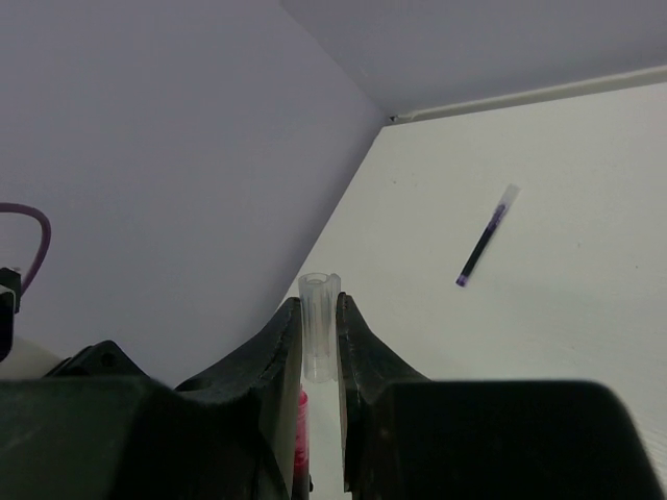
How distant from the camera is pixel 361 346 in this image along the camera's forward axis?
0.314 feet

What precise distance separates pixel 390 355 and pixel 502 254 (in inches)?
15.97

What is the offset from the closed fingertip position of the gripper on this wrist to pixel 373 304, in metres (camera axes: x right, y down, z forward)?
(0.057, 0.052, 0.415)

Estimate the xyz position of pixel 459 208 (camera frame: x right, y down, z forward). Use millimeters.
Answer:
(163, -58, 542)

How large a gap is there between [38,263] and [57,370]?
482mm

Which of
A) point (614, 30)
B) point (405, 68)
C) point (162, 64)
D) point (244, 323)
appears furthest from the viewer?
point (244, 323)

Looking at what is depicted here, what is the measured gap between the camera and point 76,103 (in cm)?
56.8

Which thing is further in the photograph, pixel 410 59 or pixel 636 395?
pixel 410 59

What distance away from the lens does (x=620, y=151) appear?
16.55 inches

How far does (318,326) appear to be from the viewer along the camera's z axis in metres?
0.148

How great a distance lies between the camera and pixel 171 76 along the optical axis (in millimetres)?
625

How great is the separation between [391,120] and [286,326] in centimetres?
77.1

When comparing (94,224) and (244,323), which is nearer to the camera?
(94,224)

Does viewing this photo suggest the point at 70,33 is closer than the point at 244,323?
Yes

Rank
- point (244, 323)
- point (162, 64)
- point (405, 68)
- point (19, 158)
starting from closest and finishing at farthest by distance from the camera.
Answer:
point (19, 158) → point (162, 64) → point (405, 68) → point (244, 323)

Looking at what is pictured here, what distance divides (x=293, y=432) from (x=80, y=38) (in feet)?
2.167

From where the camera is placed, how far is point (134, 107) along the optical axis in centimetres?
60.6

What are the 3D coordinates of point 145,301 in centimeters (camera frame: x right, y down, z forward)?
(-30.5, 7.8, 65.8)

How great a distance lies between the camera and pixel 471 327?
43.8cm

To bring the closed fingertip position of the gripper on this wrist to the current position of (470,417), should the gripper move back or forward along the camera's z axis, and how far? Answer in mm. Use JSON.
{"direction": "back", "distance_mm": 117}

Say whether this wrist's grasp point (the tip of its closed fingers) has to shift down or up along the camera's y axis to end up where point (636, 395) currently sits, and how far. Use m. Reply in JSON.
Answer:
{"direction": "down", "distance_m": 0.088}

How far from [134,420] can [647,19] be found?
0.567m

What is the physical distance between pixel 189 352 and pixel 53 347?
0.649 ft

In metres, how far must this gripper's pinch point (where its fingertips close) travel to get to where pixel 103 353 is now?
0.121

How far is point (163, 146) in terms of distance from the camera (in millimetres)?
634

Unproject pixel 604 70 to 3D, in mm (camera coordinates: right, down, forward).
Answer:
(323, -219, 488)

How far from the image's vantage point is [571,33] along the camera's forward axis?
0.470 metres
